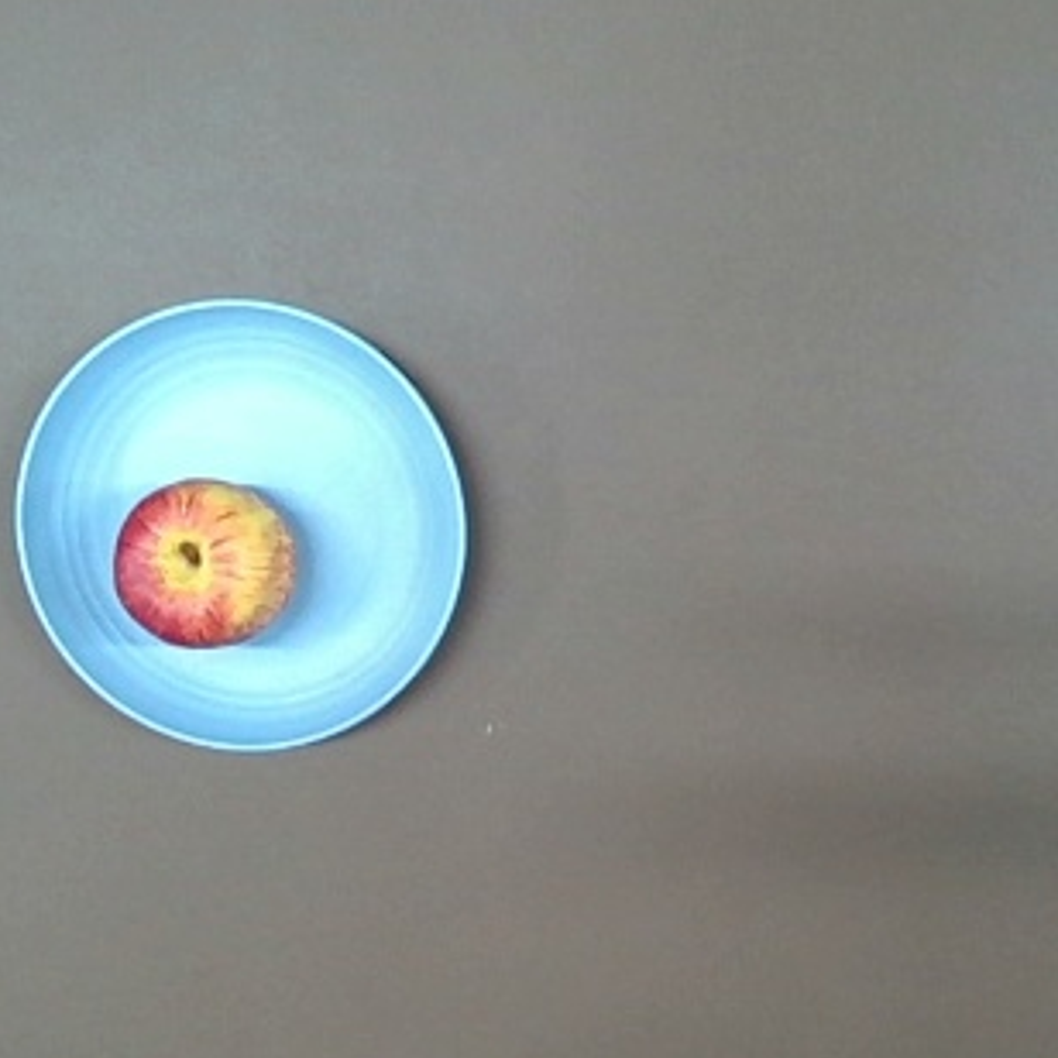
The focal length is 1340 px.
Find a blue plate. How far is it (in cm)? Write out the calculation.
Pixel: (259, 393)
Endpoints: (18, 525), (465, 525)
Span in the image = 465 - 18 = 447 px
True span ≈ 19.8 cm
Depth = focal length · true span / span in the image = 1340 · 19.8 / 447 = 59.4 cm
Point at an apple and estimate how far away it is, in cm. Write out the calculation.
Pixel: (204, 547)
Endpoints: (115, 563), (293, 563)
Span in the image = 293 - 115 = 178 px
True span ≈ 7.3 cm
Depth = focal length · true span / span in the image = 1340 · 7.3 / 178 = 55.0 cm
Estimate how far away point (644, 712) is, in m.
0.629
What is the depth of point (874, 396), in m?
0.605
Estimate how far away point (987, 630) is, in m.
0.624
